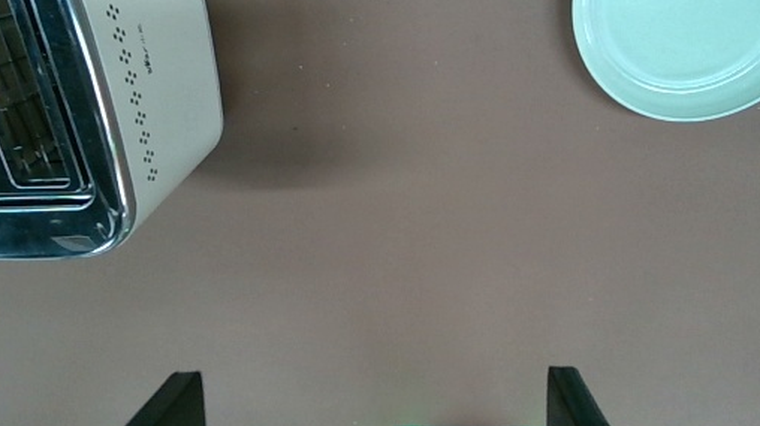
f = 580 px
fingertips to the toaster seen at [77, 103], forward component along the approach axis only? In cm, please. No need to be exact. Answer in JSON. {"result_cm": 17}
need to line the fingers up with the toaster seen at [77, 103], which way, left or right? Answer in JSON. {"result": "left"}
